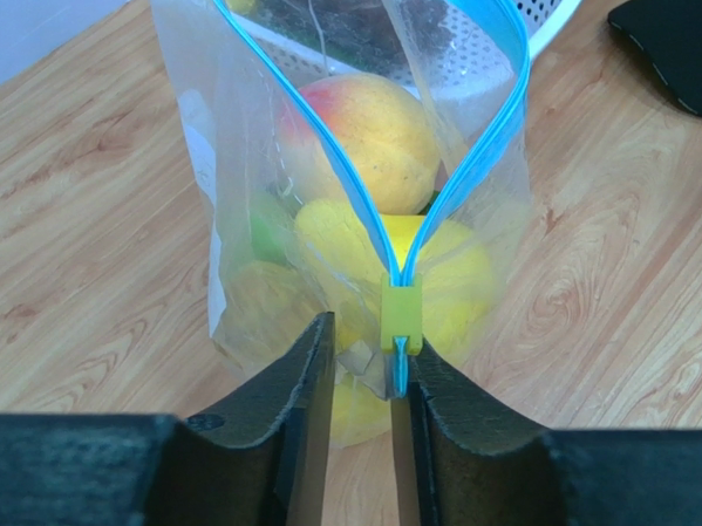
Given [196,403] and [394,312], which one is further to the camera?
[196,403]

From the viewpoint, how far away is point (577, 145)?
0.406 m

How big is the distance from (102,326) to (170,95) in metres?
0.229

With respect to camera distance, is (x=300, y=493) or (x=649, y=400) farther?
(x=649, y=400)

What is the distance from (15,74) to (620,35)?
58.7 cm

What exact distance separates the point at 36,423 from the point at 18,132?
536 mm

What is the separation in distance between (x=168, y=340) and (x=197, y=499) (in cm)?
33.5

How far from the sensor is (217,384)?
0.337 meters

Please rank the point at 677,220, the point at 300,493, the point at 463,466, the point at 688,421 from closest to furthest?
the point at 463,466
the point at 300,493
the point at 688,421
the point at 677,220

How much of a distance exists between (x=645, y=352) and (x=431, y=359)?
10.87 inches

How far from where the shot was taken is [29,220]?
42.0cm

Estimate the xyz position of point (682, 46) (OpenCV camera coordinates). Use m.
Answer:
(0.274, -0.179, 0.406)

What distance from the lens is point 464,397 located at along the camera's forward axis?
0.088 meters

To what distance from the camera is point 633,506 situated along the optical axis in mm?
30

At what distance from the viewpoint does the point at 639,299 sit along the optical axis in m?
0.338

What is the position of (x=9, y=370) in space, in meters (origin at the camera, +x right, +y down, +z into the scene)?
(-0.238, 0.075, 0.357)

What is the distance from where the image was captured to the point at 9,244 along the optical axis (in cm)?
41.0

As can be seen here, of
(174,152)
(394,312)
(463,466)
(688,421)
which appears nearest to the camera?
(463,466)

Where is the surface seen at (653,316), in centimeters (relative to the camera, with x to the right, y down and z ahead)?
(20.3, 3.6, 33.1)

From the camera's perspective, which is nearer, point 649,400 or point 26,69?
point 649,400

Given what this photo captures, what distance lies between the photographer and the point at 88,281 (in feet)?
1.266

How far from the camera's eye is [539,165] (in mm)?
400

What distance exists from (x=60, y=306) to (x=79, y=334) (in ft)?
0.100
